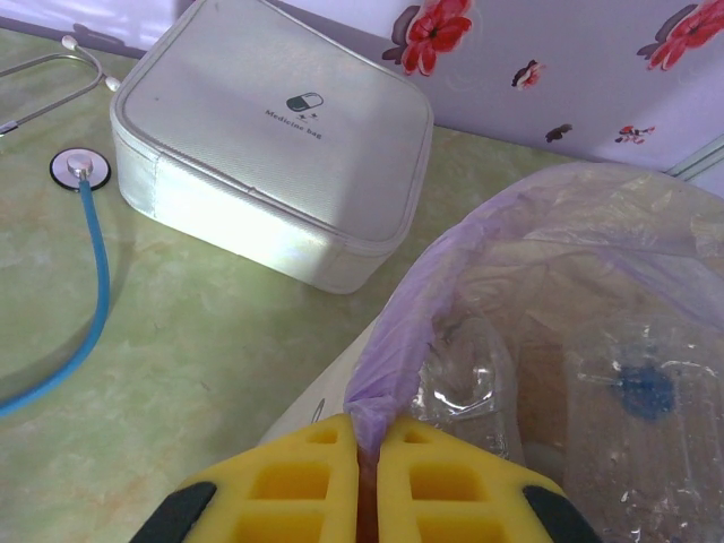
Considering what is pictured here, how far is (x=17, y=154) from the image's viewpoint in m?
0.374

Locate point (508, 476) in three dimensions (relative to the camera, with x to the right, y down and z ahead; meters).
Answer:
(0.022, 0.030, 0.065)

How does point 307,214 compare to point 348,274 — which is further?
point 348,274

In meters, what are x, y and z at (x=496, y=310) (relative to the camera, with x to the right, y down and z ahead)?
(0.061, 0.018, 0.202)

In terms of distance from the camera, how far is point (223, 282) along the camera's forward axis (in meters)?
0.398

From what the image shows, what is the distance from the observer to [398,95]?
1.513ft

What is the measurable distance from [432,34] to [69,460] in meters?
0.534

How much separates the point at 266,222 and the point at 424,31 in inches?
12.34

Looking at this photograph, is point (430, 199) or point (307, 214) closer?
point (307, 214)

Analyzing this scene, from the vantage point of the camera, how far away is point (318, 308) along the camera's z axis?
42.4cm

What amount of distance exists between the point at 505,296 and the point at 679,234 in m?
0.079

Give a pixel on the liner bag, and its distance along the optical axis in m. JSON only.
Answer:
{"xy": [398, 339], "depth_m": 0.096}

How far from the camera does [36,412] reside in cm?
30.5

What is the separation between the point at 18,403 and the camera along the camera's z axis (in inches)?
11.87

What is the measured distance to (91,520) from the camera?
11.50 inches

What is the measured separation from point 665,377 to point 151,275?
1.214 feet

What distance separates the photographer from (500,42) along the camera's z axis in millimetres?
530

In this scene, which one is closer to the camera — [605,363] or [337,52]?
[605,363]
